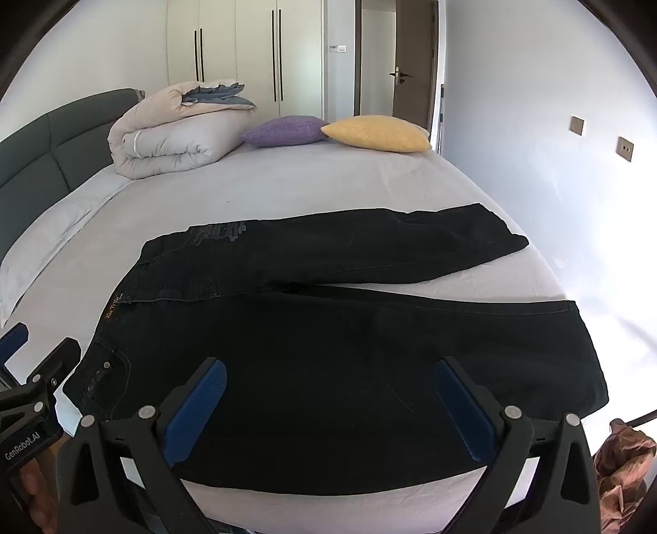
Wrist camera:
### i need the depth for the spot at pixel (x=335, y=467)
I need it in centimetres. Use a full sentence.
The spot at pixel (x=335, y=467) has a depth from the camera of 17.4 centimetres.

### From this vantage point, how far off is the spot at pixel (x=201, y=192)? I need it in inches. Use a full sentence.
Along the camera's viewing axis, the spot at pixel (x=201, y=192) is 25.5 inches out.

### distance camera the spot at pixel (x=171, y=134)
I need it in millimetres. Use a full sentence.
Relative to the camera, the spot at pixel (x=171, y=134) sits at a depth of 773 millimetres.

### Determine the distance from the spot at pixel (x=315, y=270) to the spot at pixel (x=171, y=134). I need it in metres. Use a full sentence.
The Euclidean distance from the spot at pixel (x=315, y=270) to the spot at pixel (x=171, y=134) measures 0.982 metres.

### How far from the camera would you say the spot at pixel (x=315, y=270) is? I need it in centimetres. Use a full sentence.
The estimated depth of the spot at pixel (x=315, y=270) from the camera is 35.9 centimetres.

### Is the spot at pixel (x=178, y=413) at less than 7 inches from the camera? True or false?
true

